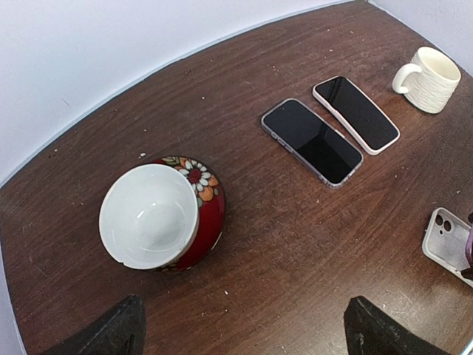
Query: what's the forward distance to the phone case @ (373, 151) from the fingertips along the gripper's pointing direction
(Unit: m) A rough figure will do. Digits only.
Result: 0.26
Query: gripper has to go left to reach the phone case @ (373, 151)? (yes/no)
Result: no
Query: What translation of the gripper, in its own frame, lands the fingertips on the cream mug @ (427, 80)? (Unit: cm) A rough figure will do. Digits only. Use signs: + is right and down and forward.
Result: [30, -12, 29]
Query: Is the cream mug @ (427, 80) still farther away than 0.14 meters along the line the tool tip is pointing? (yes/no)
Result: yes
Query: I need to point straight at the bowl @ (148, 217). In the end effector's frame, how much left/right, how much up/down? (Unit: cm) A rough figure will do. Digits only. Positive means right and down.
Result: [-12, 7]
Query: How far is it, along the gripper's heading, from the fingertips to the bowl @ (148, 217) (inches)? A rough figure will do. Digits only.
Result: 7
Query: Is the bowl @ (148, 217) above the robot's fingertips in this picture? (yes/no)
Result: yes
